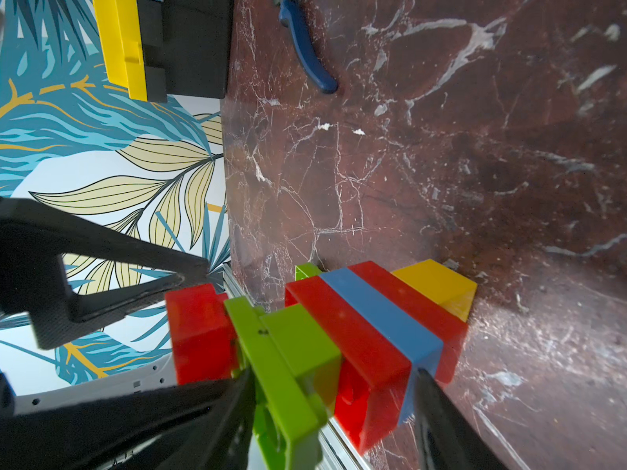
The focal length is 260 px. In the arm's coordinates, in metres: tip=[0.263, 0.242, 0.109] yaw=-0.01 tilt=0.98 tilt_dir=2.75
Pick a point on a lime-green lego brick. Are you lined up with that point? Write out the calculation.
Lime-green lego brick: pixel (312, 355)
Where the gripper would land, going straight down: (335, 381)
Error right in the image: about -0.003 m
Error up in the image: about 0.011 m
Image right, in the arm's axes = (cos(yaw), sin(yaw)) = (cos(-0.01), sin(-0.01)) = (1.000, -0.010)
Image up, in the arm's axes = (-sin(yaw), cos(yaw)) = (0.010, 1.000)
Move = error right * image right + error up * image up = -0.003 * (1.000, -0.010) + 0.011 * (0.010, 1.000) = (-0.003, 0.011) m
Goal = tip + move = (0.263, 0.242) + (-0.003, 0.011) = (0.260, 0.253) m
Distance to move = sqrt((-0.003)^2 + 0.011^2) = 0.011 m
Lined up (within 0.02 m)? 0.011 < 0.02, so yes
